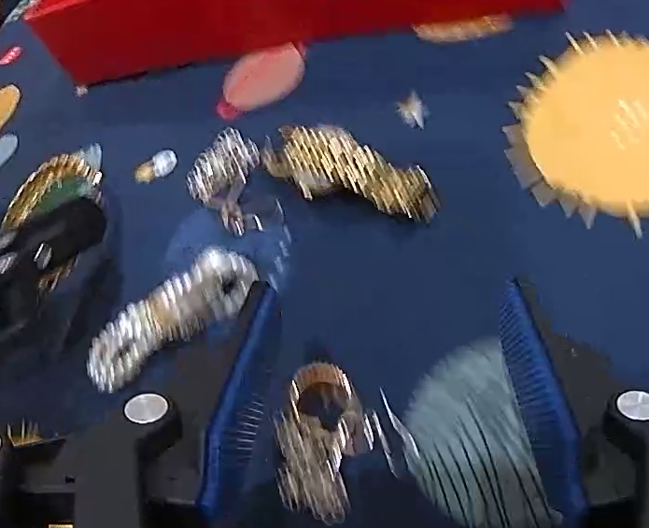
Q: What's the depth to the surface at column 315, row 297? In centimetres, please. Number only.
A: 17.0
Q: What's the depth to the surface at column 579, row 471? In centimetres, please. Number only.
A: 7.1
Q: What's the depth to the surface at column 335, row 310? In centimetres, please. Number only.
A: 16.5
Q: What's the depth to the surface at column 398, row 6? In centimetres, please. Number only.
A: 19.5
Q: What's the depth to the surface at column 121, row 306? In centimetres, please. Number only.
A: 19.6
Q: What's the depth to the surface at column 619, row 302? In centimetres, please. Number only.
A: 13.4
